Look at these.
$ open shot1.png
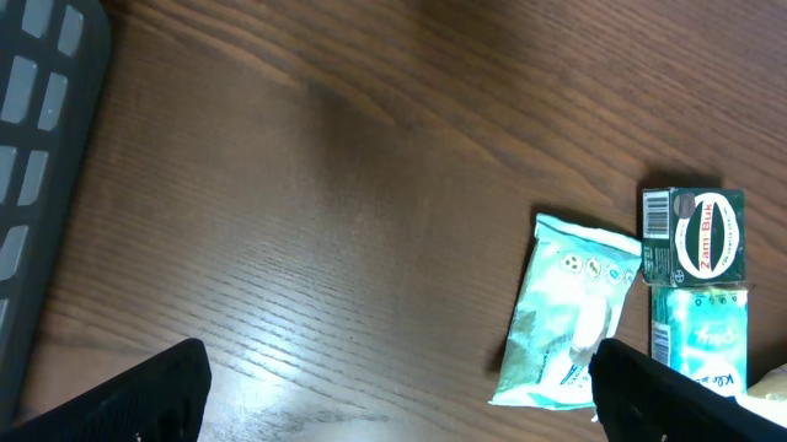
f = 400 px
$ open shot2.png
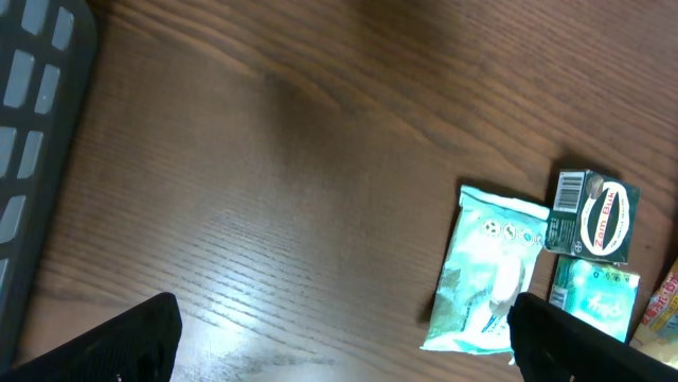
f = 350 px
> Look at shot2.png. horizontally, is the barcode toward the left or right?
Right
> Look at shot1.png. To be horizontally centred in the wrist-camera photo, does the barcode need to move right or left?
Left
